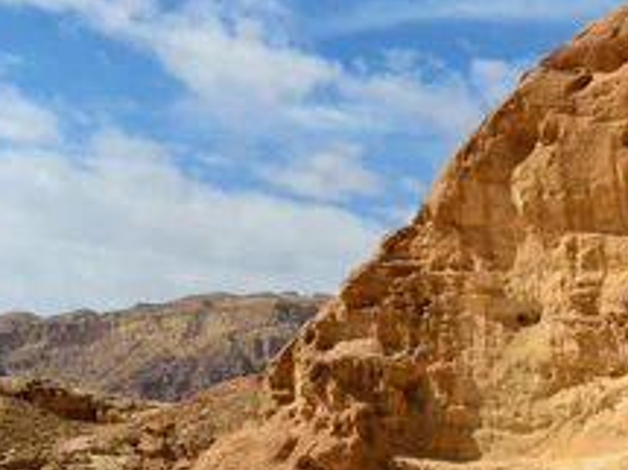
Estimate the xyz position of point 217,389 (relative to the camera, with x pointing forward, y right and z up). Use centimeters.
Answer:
(4268, -320, -526)

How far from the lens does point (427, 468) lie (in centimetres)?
1673

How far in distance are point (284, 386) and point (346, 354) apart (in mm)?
1861

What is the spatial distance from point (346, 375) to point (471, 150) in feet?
12.3

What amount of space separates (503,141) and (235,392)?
24963 mm

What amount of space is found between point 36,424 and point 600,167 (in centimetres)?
3362

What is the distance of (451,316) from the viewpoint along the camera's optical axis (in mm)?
17878

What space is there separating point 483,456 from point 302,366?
308 cm

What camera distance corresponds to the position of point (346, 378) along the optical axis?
57.4 feet

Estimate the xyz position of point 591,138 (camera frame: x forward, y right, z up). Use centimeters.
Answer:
(1712, 386, 136)

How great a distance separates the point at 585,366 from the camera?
659 inches

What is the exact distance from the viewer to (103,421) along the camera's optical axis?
5119 cm

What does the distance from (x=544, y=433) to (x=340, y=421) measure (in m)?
2.86

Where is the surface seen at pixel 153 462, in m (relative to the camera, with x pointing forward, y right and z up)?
(36.43, -4.56, -6.58)

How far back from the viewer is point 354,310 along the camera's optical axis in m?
18.3

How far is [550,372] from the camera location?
17.0 metres

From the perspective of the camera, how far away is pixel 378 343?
17.9m

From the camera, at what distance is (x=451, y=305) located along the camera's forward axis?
1794 cm
